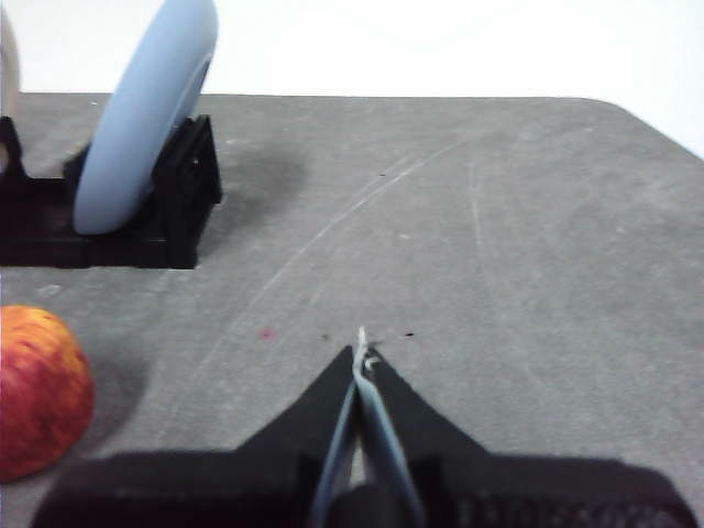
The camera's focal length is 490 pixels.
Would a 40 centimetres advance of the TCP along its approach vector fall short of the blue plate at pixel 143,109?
No
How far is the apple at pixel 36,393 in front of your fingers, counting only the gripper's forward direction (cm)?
5.9 centimetres
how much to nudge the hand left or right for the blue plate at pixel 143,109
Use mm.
Left 121 millimetres
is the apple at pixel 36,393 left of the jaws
Yes
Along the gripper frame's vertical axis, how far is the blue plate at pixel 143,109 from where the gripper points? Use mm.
Up 52 millimetres
